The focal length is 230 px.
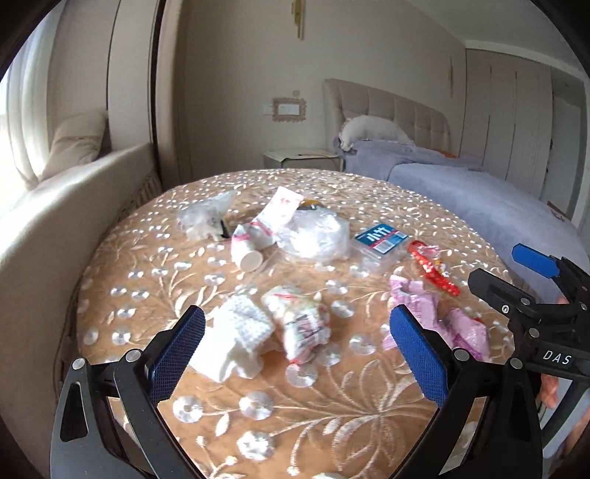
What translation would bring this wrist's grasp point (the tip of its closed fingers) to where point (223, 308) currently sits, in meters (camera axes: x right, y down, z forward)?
(-0.057, 0.014, 0.037)

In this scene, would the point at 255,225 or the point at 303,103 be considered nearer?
the point at 255,225

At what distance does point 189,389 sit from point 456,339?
23.0cm

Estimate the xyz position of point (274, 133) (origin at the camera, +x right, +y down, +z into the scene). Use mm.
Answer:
(-166, -865, 1578)

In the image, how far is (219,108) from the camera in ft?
4.275

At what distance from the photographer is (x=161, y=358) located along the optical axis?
0.064 meters

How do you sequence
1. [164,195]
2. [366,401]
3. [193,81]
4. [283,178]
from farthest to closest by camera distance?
[193,81] > [283,178] > [164,195] > [366,401]

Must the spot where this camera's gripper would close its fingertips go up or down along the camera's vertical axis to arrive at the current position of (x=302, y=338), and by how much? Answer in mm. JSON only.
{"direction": "down", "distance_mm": 34}

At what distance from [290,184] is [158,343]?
53.3 cm

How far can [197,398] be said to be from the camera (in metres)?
0.132

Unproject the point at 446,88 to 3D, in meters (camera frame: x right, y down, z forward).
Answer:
(1.961, -2.080, 1.931)

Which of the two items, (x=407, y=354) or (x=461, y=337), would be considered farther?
(x=461, y=337)

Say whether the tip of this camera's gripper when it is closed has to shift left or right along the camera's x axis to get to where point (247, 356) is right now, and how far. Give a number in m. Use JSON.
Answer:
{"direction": "left", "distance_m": 0.034}

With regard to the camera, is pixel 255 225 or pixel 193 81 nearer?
pixel 255 225

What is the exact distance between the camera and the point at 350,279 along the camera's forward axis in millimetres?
262

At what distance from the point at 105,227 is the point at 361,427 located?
53.7 cm

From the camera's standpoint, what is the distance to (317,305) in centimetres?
18.3

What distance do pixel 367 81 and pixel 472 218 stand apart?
1.611 m

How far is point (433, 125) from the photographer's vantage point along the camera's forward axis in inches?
80.05

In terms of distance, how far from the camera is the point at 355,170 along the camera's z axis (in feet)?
4.697

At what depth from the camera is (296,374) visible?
0.524 ft

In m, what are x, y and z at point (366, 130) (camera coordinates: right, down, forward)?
(0.529, -0.887, 1.510)

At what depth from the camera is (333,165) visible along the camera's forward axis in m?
1.529

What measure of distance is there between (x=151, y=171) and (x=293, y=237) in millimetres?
938

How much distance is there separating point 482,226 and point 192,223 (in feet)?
3.403

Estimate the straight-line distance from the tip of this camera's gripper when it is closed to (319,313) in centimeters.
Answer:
5.1

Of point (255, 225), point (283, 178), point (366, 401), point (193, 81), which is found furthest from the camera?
point (193, 81)
